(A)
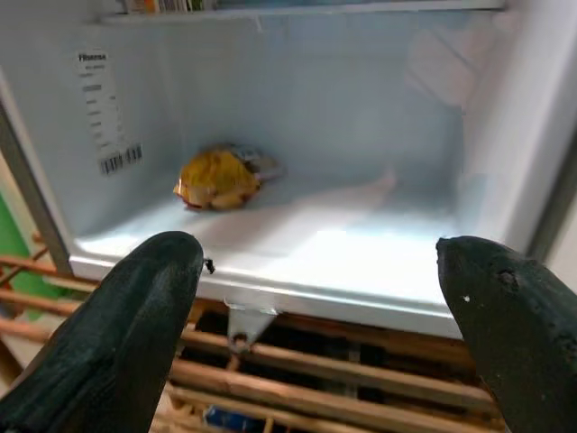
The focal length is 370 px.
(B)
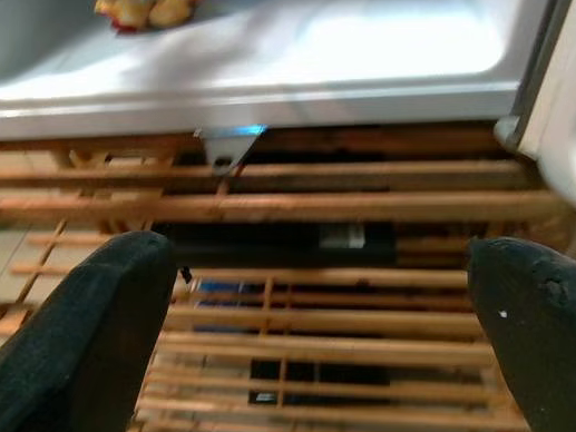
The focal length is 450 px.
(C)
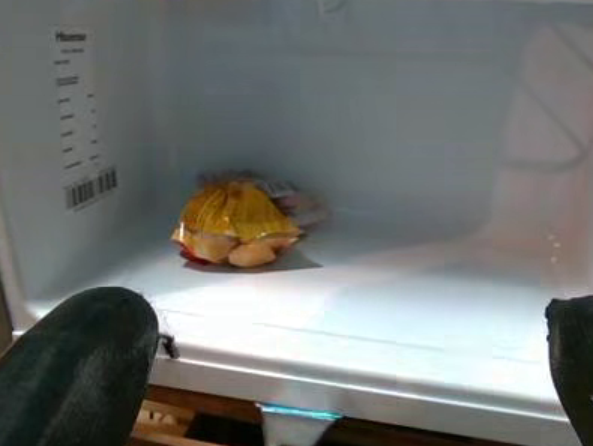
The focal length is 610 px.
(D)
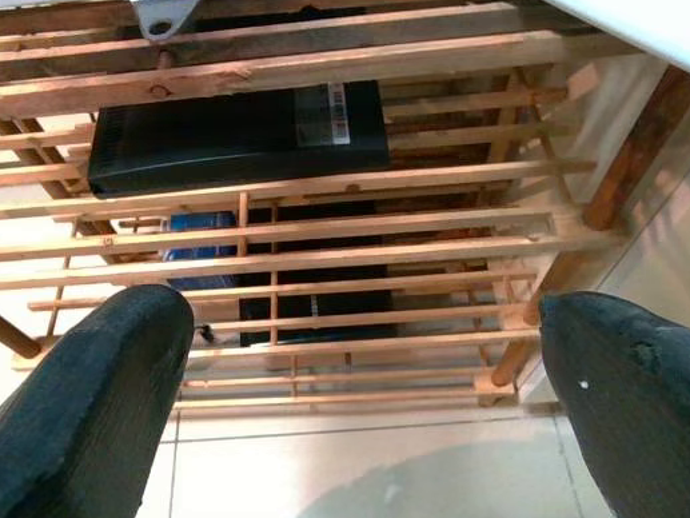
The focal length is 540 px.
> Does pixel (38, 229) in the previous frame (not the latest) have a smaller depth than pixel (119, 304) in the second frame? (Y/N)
N.
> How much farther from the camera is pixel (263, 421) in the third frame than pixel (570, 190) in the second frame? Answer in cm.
18.0
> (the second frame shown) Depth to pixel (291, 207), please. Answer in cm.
27.3
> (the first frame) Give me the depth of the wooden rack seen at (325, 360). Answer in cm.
27.5
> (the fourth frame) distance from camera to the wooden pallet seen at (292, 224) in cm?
43.8
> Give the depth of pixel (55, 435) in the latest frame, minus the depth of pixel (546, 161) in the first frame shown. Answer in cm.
-13.6
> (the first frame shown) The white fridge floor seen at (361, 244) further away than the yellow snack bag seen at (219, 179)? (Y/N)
N.
